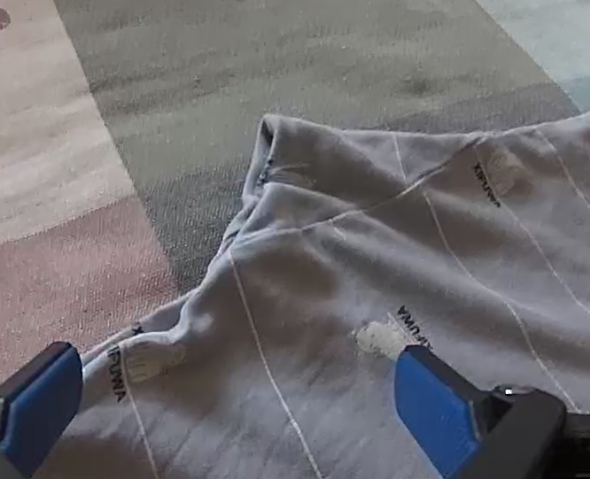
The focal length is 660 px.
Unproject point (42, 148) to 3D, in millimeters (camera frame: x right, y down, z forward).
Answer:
(-103, -37, 255)

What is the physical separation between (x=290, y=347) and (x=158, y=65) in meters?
0.154

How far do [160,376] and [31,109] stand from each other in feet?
0.460

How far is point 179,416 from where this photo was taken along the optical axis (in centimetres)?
19.6

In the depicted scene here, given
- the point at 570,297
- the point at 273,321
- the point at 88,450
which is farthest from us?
the point at 570,297

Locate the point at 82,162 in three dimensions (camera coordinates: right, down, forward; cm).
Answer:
(-8.5, -3.1, 25.5)

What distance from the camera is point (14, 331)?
0.682 ft

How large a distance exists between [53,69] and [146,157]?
70mm

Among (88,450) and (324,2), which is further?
(324,2)

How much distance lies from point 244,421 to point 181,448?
2.2 cm

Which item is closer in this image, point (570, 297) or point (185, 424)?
point (185, 424)

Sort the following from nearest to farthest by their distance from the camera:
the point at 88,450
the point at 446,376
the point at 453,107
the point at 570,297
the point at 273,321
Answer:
1. the point at 446,376
2. the point at 88,450
3. the point at 273,321
4. the point at 570,297
5. the point at 453,107

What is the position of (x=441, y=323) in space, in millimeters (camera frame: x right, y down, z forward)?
(54, 31, 237)

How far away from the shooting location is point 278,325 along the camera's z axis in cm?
22.0

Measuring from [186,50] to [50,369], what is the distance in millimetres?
210

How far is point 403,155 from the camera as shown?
27.1 cm

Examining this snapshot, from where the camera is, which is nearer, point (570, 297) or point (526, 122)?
point (570, 297)

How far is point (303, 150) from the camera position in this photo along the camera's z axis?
0.841 feet

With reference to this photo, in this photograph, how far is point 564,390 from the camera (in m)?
0.232

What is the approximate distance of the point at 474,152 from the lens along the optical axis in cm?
28.3

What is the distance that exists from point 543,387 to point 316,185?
116 mm

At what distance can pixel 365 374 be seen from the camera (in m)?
0.219

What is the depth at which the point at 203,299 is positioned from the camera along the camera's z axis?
214mm
